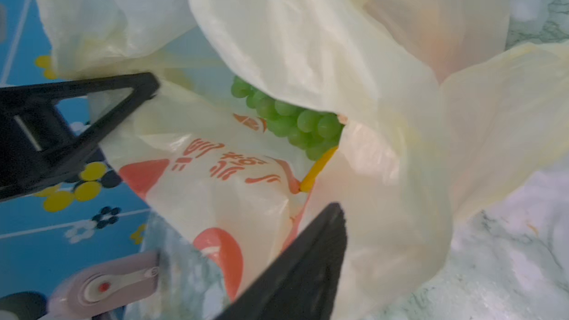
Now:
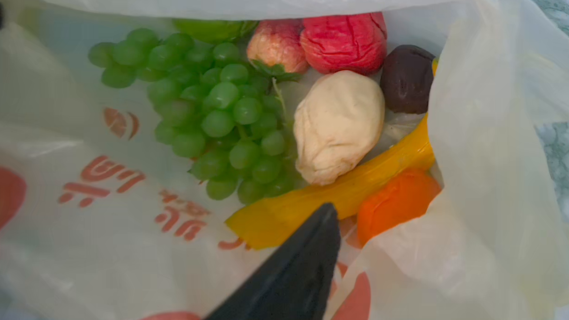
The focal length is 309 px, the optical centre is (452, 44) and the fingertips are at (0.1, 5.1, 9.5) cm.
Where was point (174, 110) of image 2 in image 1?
[262, 107]
